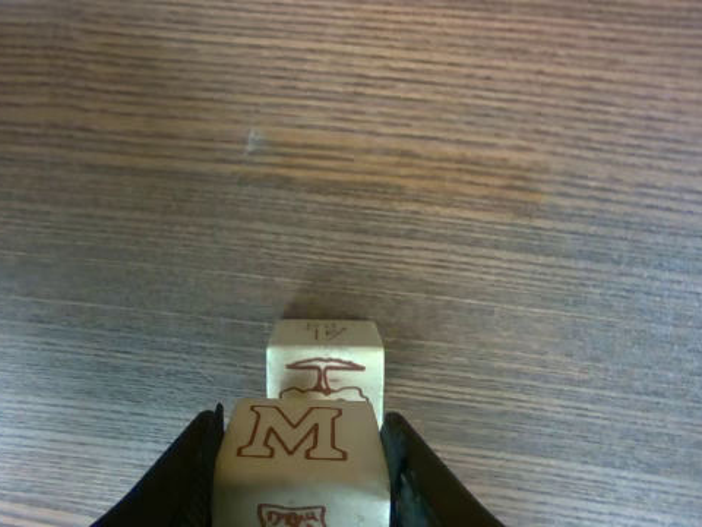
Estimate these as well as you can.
Tell me how far it is between the point at 604,189 and the point at 65,314. Report lengths in cm.
17.4 centimeters

Along the viewing direction, how far away is the point at 65,314? Report lengths in cm.
14.7 centimeters

how far away is the point at 328,286 from the camera in this shot
Report lengths in cm.
14.9 centimeters

how far away is the point at 404,359 from the camera in this shot
Report lengths in cm.
15.3 centimeters

How far does the camera sit from the point at 512,142? Report lengths in cm.
14.6 centimeters

Q: distance between the point at 512,142 and the point at 231,300? Report lengths in cm.
9.8 centimeters

